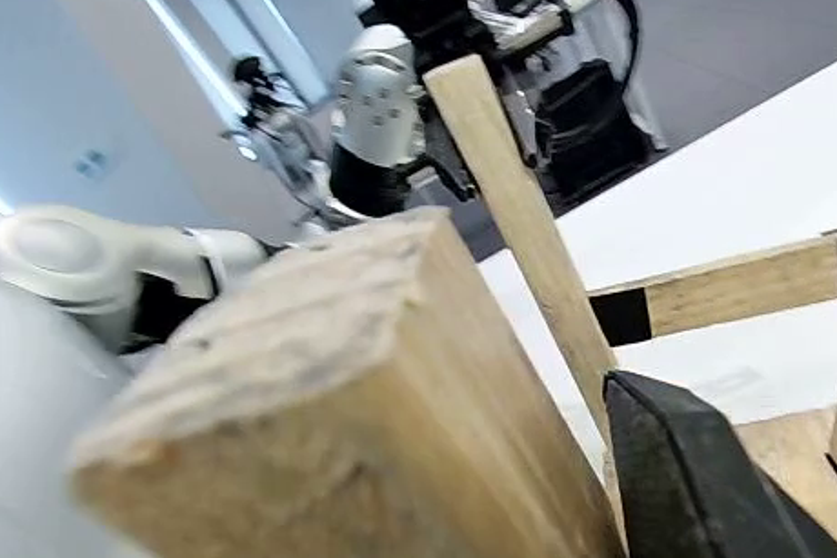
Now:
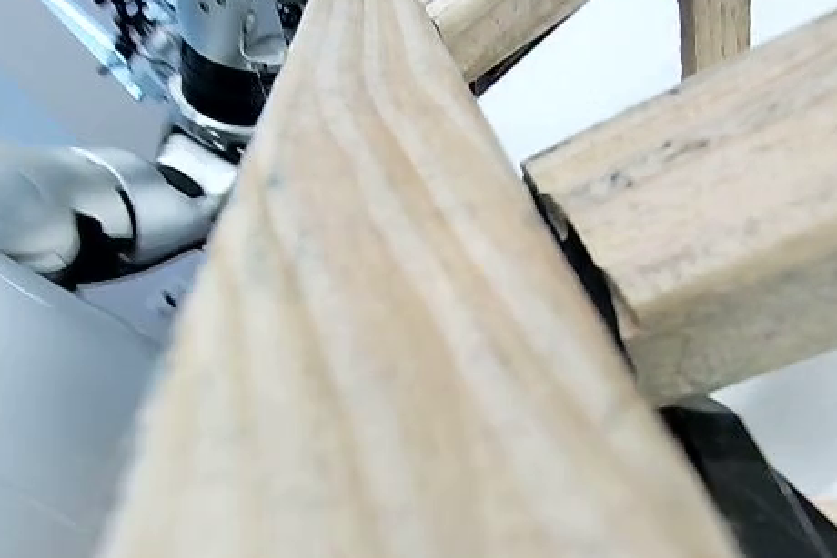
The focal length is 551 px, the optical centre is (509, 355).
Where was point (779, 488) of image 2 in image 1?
on the gripper
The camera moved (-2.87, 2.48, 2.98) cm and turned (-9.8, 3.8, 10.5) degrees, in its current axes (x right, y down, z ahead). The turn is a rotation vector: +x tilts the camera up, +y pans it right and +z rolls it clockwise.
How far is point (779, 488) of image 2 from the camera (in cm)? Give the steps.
Same point in image 1: it moves with the camera, so can't triangulate
Depth by eye: about 6.5 cm
